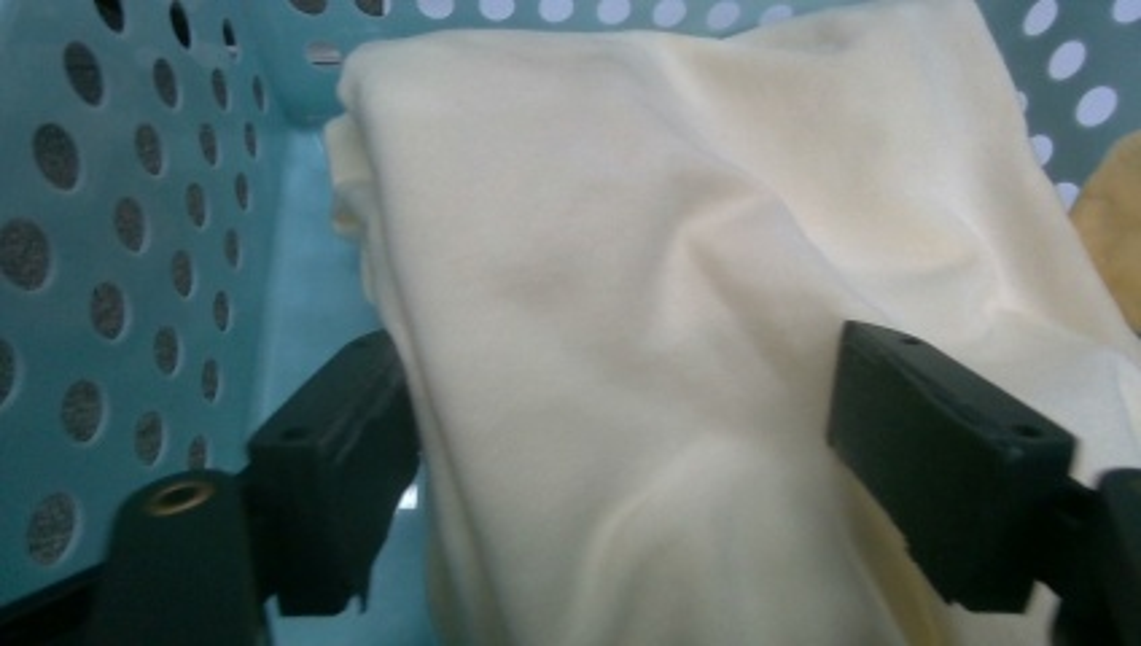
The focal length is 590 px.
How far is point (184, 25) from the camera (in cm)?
11.2
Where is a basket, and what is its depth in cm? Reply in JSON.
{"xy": [119, 243], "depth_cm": 9.0}
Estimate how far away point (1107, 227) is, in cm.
11.3
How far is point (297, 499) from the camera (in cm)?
6.2
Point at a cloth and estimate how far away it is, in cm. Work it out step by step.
Position in the image: (647, 335)
Endpoints: (403, 361), (1120, 313)
Span in pixels = √((1120 - 403)² + (361 - 313)²) = 719 px
Actual span ≈ 12.8 cm
Depth = focal length × actual span / span in pixels = 590 × 12.8 / 719 = 10.5 cm
